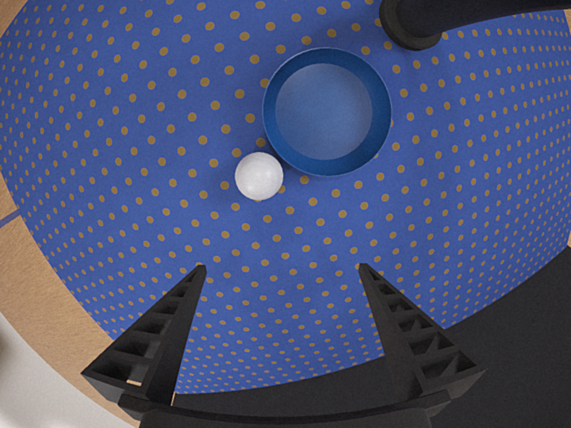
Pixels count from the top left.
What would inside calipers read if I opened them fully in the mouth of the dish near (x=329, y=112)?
14.6 cm.
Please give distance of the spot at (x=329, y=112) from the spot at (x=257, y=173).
11.6 cm.
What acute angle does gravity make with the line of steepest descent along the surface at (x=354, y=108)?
90 deg.
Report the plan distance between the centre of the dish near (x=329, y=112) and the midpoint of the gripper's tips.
10.2 cm.
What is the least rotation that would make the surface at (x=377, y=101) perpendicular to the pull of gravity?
59 deg.
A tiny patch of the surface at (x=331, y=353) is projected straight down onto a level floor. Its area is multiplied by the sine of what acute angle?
90 deg.
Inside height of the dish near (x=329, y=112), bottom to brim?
3.0 cm.
